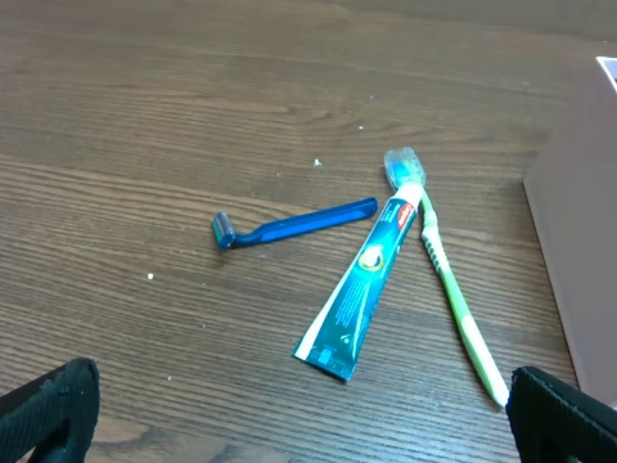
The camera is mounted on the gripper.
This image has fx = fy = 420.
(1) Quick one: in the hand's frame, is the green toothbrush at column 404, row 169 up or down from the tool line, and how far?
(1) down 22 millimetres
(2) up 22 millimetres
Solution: 1
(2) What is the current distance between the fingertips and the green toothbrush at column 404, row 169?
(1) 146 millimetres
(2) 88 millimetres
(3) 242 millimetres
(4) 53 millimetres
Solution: 3
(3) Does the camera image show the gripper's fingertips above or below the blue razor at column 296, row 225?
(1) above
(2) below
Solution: 2
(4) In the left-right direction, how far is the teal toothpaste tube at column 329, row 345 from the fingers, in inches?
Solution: Right 0.5 inches.
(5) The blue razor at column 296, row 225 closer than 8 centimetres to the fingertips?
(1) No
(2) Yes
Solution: 1
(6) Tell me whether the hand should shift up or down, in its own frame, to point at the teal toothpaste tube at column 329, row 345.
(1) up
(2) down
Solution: 2
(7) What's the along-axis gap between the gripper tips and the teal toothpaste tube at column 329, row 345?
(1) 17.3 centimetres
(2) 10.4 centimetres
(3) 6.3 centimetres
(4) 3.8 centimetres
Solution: 2
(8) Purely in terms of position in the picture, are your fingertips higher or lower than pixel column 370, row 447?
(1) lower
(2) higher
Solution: 2
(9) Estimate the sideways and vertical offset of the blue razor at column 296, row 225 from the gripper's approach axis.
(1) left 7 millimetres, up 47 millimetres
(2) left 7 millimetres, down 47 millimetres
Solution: 2
